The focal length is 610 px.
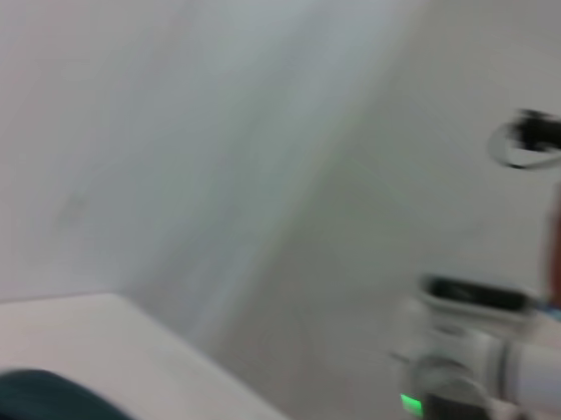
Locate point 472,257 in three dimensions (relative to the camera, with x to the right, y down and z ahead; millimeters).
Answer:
(521, 130, 1664)

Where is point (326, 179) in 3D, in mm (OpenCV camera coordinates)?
(131, -87, 1709)

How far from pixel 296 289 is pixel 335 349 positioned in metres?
0.196

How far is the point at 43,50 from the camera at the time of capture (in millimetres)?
517

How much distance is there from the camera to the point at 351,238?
1703 millimetres

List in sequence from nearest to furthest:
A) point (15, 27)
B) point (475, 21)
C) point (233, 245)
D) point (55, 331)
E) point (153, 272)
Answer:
point (15, 27)
point (55, 331)
point (153, 272)
point (233, 245)
point (475, 21)

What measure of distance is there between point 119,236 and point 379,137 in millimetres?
1003

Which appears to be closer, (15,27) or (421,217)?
(15,27)

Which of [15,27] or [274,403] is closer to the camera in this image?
[15,27]

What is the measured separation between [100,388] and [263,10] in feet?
1.725

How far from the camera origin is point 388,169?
1688 mm

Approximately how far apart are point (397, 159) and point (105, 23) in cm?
122.0

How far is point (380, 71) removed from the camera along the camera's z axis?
167.8 centimetres

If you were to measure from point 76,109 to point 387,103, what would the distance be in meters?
1.206

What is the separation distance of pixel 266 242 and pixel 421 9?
2.508 feet

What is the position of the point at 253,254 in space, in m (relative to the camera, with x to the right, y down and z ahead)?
(-0.073, 0.119, 1.607)

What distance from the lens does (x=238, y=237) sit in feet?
4.560

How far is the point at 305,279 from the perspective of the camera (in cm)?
171.7

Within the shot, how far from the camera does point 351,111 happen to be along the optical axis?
165.4cm

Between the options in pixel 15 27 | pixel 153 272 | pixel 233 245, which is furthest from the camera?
pixel 233 245

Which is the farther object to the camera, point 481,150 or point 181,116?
point 481,150

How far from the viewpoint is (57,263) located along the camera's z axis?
753mm

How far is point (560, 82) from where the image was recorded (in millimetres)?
1625
